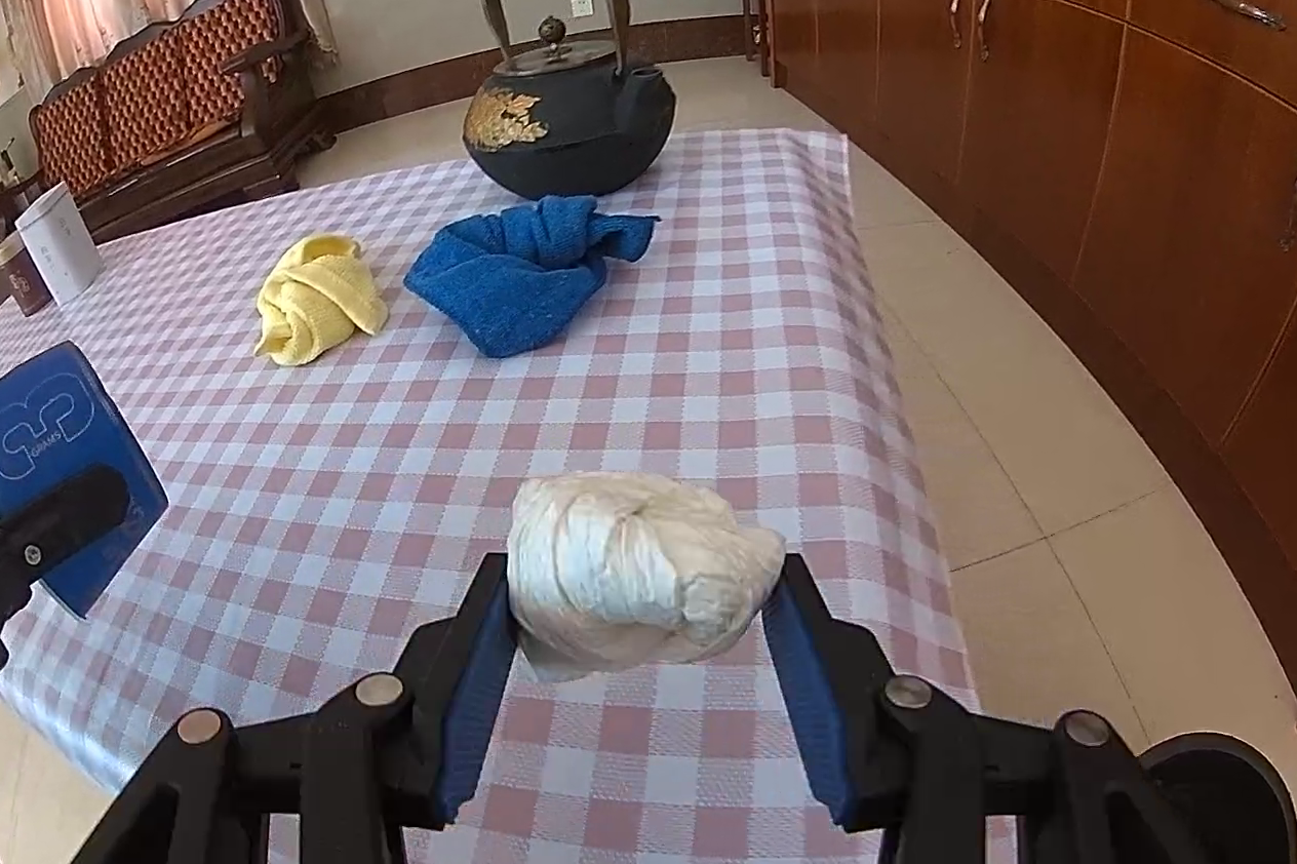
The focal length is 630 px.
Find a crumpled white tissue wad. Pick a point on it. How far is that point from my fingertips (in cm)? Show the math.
Where the fingertips would meet: pixel (644, 579), depth ≈ 12.9 cm
Crumpled white tissue wad: pixel (638, 587), depth ≈ 9.8 cm
Forward = object depth - fingertip depth = 9.8 - 12.9 = -3.1 cm
Right of the fingertips ≈ -0.1 cm
Down from the fingertips ≈ -0.8 cm
Distance = √(forward² + right² + down²) = √((-3.1)² + (-0.1)² + (-0.8)²) = 3.2 cm
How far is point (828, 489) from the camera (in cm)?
21.4
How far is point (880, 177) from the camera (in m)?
1.40
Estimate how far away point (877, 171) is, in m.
1.42
